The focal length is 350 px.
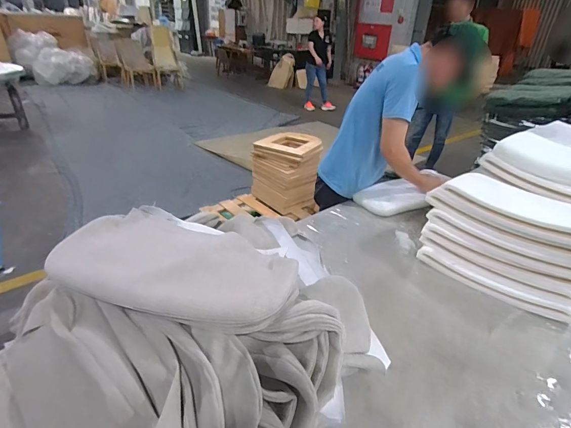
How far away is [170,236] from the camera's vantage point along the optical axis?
0.692 meters

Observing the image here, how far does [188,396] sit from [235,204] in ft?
7.829

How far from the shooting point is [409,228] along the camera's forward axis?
4.531ft

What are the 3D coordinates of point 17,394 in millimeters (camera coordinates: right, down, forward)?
(-471, 317, 611)

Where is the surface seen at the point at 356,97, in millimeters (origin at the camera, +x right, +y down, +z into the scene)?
(291, -476, 1424)

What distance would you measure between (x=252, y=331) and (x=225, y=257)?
0.164 m

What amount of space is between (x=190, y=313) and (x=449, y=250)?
92.1cm

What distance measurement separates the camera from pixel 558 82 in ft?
7.415

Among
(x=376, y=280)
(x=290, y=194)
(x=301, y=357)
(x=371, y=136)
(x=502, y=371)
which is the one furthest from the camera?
(x=290, y=194)

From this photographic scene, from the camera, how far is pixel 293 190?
9.065 ft

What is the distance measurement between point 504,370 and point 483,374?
0.056 m

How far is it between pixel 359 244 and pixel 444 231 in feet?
1.011

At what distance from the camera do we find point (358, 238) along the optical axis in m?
1.353

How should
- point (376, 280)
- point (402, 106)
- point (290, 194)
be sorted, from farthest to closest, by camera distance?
point (290, 194) → point (402, 106) → point (376, 280)

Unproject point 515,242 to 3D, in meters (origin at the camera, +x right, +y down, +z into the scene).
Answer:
(0.666, 0.081, 1.009)

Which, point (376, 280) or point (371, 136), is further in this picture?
point (371, 136)

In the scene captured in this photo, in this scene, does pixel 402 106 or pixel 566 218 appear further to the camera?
pixel 402 106

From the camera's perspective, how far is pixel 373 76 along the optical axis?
1357 mm

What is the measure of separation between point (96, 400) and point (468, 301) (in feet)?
3.214

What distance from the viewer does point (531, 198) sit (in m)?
1.153

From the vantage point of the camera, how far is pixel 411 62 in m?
1.278

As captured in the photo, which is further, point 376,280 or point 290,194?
point 290,194

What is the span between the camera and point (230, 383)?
0.479 meters
